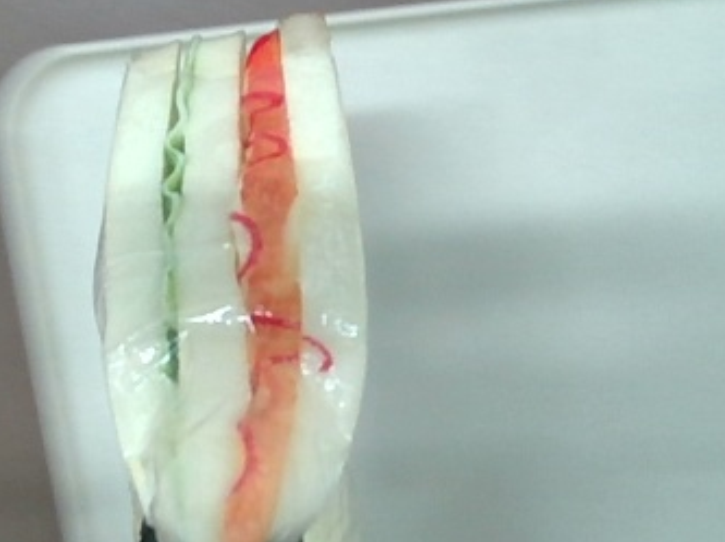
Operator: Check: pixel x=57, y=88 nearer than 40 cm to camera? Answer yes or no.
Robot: yes
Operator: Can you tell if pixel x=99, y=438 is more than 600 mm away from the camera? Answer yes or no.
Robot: no
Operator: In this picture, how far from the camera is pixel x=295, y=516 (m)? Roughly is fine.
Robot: about 0.13 m
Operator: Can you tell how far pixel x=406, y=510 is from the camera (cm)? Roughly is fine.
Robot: about 36 cm
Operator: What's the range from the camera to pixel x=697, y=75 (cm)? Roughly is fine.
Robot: about 33 cm
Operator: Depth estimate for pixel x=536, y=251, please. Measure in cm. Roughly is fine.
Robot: about 34 cm
